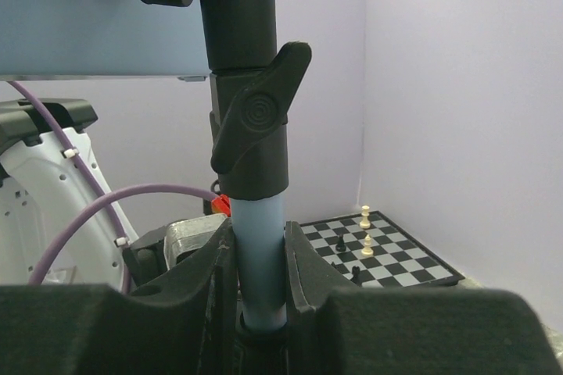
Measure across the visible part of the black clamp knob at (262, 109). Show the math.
Actual size ≈ 1.5 cm
Edge pixels: (241, 88), (280, 126)
Size in the image = √((280 − 241)² + (126 − 88)²) = 54 px
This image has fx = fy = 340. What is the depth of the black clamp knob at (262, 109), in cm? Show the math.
Distance from the camera = focal length × actual size / size in the image = 340 × 1.5 / 54 = 9.4 cm
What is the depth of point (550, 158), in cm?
50.1
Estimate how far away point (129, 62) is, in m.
0.10
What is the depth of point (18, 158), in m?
0.29
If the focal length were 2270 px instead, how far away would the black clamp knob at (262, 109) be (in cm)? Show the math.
Distance from the camera = focal length × actual size / size in the image = 2270 × 1.5 / 54 = 63.1 cm
